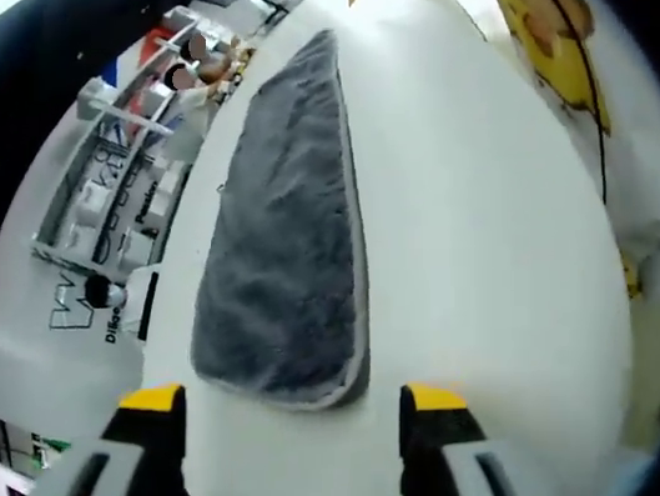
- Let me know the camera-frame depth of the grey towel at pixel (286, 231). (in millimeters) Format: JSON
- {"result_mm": 279}
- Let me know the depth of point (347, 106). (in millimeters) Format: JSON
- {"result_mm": 313}
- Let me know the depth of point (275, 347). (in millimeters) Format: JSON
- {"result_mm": 223}
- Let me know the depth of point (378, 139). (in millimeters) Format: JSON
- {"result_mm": 246}
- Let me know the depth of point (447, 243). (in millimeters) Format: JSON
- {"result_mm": 161}
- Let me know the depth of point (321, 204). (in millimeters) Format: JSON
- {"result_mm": 257}
